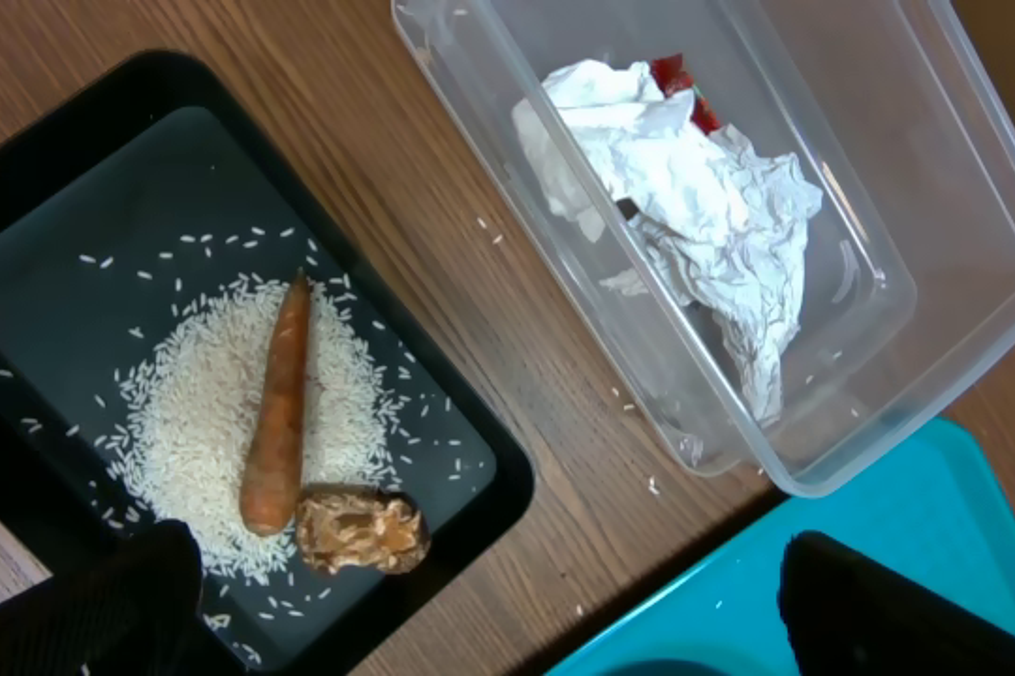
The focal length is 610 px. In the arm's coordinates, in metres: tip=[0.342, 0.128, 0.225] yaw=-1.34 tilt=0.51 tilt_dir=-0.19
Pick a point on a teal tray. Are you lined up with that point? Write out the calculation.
Teal tray: pixel (923, 515)
Where the gripper would land: (392, 408)
Gap right in the image ≈ 0.338 m
Gap up in the image ≈ -0.074 m
Image right, in the arm's axes = (cos(yaw), sin(yaw)) = (cos(-1.34), sin(-1.34)) = (0.229, -0.973)
Image up, in the arm's axes = (-sin(yaw), cos(yaw)) = (0.973, 0.229)
Move = gap right × image right + gap up × image up = 0.338 × (0.229, -0.973) + (-0.074) × (0.973, 0.229) = (0.005, -0.346) m
Target = tip + move = (0.342, 0.128) + (0.005, -0.346) = (0.347, -0.218) m
Distance to move = √(0.005² + (-0.346)²) = 0.346 m
Lined up (within 0.02 m)? 0.346 ≥ 0.02, so no
